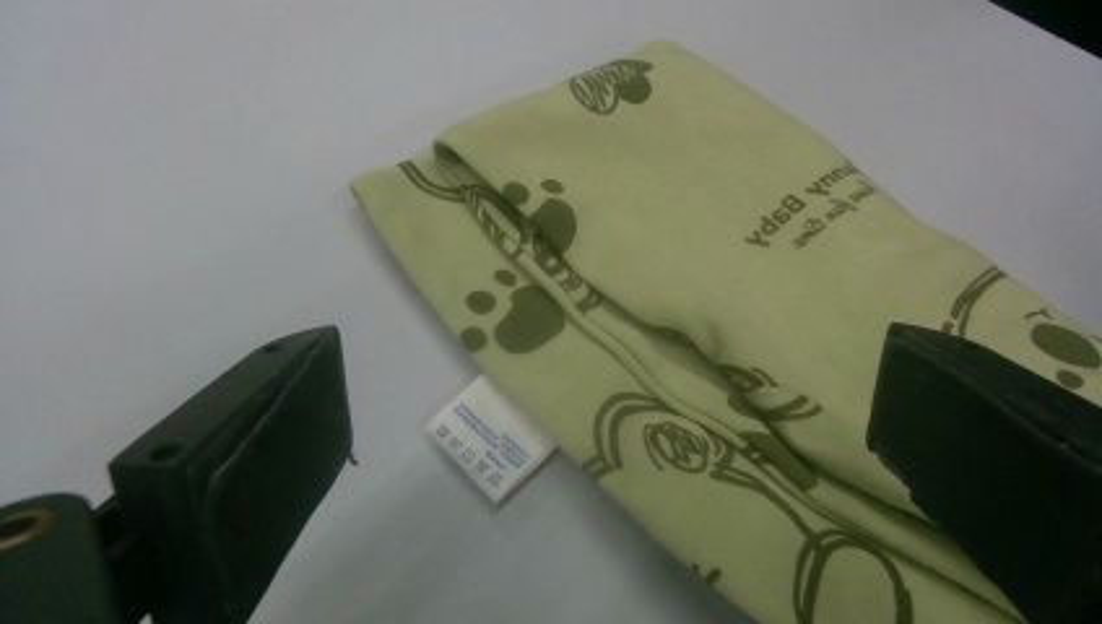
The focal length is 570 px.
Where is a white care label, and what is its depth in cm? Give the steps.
Location: (484, 432)
Edges: (452, 400), (527, 475)
Apparent size = √((527 − 452)² + (475 − 400)²) = 106 px
Physical size ≈ 2.6 cm
Depth = focal length × physical size / apparent size = 570 × 2.6 / 106 = 14.0 cm
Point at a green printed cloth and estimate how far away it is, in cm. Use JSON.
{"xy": [666, 266], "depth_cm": 15.7}
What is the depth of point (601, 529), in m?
0.13
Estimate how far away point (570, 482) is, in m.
0.14
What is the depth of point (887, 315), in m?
0.15
